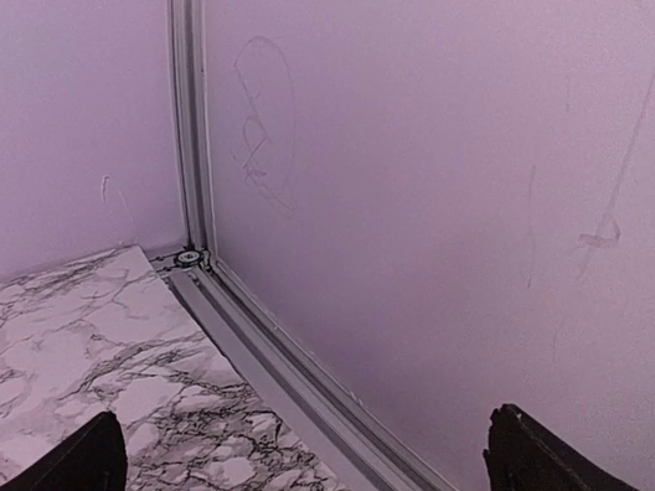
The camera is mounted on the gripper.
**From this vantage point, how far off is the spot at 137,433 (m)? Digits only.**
0.261

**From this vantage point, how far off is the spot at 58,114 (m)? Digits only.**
0.389

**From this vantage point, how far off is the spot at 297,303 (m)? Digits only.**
0.398

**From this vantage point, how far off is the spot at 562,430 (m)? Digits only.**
0.199

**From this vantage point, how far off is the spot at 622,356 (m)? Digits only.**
0.165

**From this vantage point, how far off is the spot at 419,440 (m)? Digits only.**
0.296

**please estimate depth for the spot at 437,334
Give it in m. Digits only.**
0.264

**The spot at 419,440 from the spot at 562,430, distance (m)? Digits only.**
0.123

